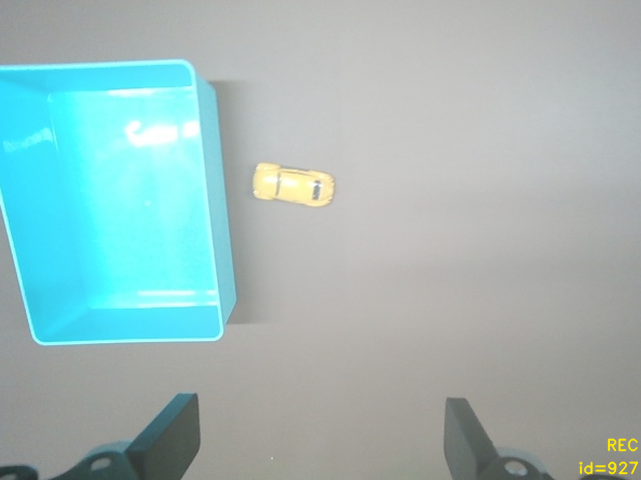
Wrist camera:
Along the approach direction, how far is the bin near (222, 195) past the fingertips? 0.397 m
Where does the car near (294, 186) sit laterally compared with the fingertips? left: 0.060 m
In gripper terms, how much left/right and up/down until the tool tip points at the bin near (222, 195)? left: 0.156 m, up: 0.117 m
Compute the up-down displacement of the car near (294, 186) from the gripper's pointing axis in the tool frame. up: 0.128 m
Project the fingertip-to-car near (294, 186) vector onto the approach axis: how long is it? 0.385 m
